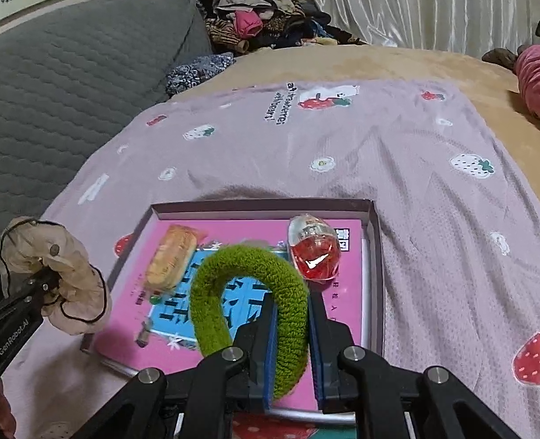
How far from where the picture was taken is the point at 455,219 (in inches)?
10.73

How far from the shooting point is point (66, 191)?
54.3 cm

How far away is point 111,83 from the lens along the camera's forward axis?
0.783 meters

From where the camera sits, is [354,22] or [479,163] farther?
[354,22]

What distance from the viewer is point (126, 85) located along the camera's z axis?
0.852 metres

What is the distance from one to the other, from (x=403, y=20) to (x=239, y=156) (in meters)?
2.215

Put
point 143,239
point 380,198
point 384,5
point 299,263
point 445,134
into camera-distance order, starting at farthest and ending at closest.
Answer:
point 384,5 > point 445,134 > point 143,239 > point 380,198 > point 299,263

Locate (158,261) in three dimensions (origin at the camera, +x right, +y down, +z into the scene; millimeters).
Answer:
(-132, 47, 298)

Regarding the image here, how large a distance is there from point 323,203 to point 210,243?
0.482 feet

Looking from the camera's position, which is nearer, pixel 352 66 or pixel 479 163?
pixel 479 163

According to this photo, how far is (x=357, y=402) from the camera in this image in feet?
0.185

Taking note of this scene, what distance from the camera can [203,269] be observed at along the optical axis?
0.460 feet

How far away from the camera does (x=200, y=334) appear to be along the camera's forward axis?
0.451 feet

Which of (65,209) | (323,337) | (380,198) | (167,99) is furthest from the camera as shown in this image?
(167,99)

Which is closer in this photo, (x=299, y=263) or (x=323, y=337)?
(x=323, y=337)

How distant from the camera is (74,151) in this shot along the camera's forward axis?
0.671m

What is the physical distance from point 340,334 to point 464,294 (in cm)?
21.0

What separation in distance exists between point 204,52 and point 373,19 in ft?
4.570

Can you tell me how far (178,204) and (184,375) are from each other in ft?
1.061

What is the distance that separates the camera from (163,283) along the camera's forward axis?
28.2 cm

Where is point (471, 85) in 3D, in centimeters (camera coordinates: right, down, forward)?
(61.5, -43.2, 60.1)

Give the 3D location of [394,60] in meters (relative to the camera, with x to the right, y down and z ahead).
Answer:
(0.462, -0.624, 0.844)

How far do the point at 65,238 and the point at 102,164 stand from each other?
0.528 meters
